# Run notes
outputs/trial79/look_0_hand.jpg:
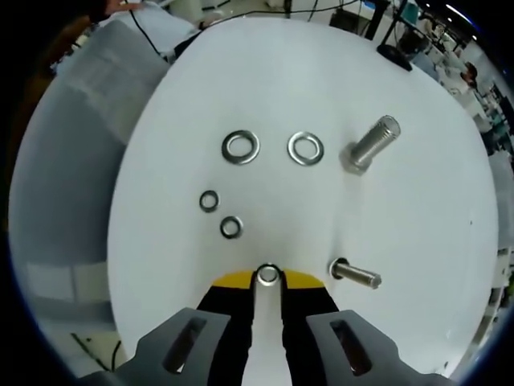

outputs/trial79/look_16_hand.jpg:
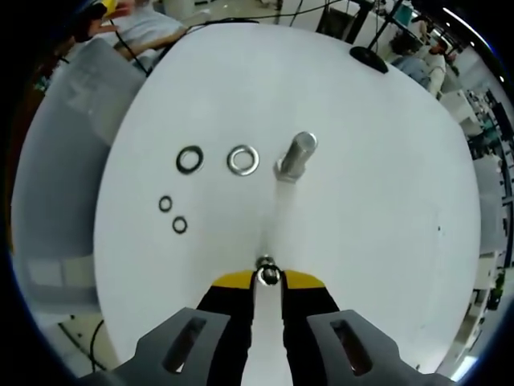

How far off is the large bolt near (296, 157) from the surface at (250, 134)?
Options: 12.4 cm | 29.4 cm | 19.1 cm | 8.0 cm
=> 8.0 cm
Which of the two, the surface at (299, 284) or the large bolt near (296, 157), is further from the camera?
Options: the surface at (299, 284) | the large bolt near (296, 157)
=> the large bolt near (296, 157)
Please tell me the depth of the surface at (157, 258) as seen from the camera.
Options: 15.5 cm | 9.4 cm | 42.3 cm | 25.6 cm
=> 15.5 cm
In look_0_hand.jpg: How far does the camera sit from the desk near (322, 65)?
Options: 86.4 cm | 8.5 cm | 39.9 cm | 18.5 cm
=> 18.5 cm
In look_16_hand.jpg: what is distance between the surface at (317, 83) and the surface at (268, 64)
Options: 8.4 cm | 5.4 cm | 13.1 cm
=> 8.4 cm
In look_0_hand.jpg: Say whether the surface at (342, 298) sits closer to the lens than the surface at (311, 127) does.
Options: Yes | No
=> Yes
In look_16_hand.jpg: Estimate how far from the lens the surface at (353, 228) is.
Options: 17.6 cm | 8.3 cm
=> 17.6 cm
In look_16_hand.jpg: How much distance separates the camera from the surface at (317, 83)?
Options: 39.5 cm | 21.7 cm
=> 21.7 cm
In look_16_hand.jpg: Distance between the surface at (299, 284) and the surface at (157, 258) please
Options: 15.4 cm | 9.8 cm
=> 15.4 cm
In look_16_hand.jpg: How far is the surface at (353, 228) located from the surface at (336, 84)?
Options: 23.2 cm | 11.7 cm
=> 23.2 cm
